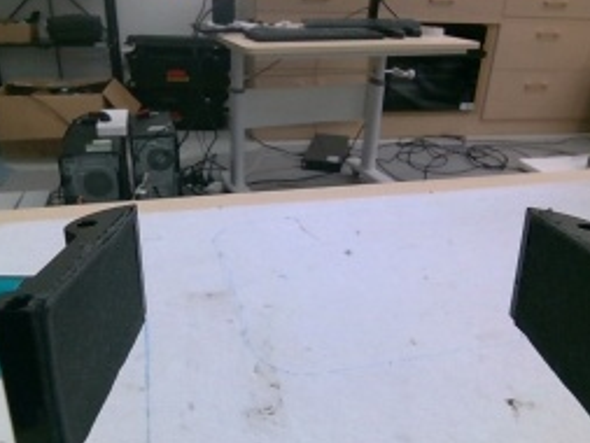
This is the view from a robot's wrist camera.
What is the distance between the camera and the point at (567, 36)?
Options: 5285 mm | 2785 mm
2785 mm
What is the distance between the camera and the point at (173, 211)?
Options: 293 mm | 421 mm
421 mm
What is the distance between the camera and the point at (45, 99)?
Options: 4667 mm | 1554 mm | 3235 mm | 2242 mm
2242 mm
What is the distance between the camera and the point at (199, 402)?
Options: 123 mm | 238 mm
238 mm
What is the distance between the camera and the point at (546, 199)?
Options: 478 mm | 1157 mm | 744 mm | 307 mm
478 mm
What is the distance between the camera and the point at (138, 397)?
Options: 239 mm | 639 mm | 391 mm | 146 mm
239 mm
